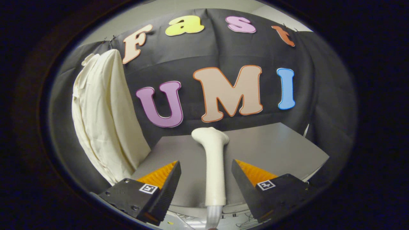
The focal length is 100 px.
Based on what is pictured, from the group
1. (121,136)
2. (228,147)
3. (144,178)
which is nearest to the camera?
(144,178)

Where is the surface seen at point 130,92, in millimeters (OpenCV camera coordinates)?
(-480, -176, 486)

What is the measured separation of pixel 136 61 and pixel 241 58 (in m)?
0.591

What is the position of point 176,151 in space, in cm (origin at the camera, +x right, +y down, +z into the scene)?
(-10.2, 13.1, 31.6)

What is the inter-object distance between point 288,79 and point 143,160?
0.831 metres

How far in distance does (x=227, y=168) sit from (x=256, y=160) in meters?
0.082

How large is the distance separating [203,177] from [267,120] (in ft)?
1.697

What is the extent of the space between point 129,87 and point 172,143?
48.6 cm

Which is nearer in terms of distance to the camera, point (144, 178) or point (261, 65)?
point (144, 178)

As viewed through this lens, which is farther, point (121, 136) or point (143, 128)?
point (143, 128)

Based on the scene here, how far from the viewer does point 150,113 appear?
0.550 metres

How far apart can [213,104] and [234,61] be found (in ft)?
0.912

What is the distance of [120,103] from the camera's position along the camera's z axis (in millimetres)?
184

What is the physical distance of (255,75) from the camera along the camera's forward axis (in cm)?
44.5

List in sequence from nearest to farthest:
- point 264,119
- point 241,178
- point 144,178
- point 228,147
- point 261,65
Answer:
point 144,178, point 241,178, point 228,147, point 261,65, point 264,119

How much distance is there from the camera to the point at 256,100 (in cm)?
49.5

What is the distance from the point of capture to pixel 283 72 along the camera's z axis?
16.54 inches

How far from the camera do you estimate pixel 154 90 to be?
0.487 metres

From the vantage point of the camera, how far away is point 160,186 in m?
0.068

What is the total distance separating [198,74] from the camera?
1.481ft

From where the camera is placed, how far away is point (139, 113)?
0.548 metres

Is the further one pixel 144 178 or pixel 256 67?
pixel 256 67

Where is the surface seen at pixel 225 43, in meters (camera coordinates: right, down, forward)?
(0.092, -0.434, 0.386)
